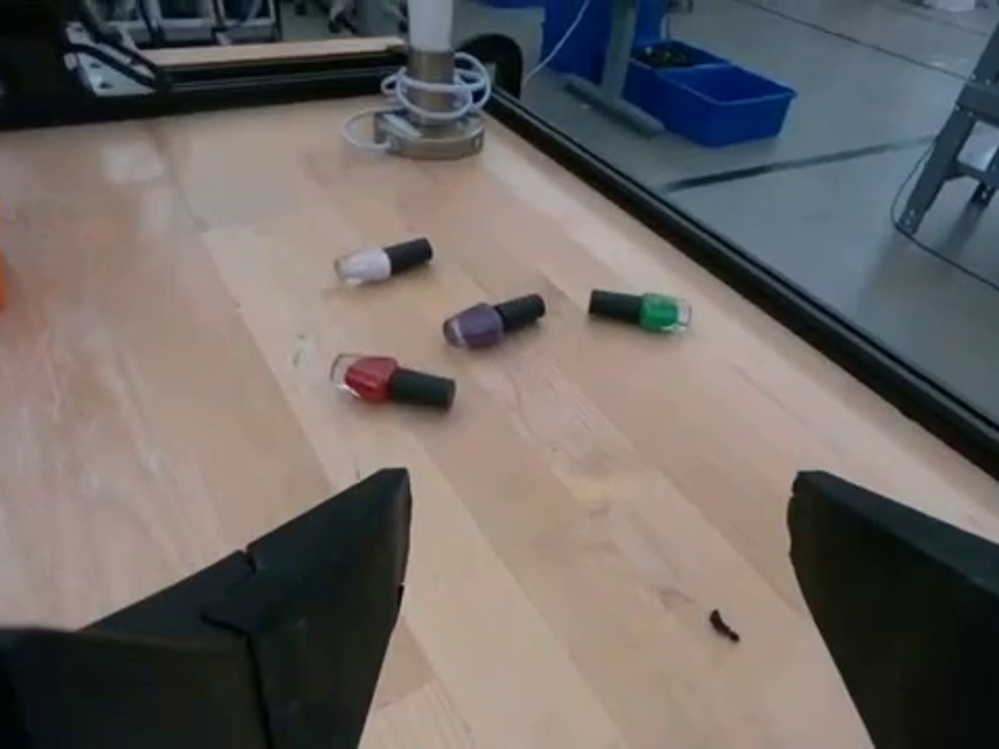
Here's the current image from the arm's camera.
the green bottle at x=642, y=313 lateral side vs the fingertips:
right
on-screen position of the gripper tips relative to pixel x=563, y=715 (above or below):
above
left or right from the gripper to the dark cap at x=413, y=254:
left
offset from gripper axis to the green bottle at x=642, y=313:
56 mm right, 52 mm down
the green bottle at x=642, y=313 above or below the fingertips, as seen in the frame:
above
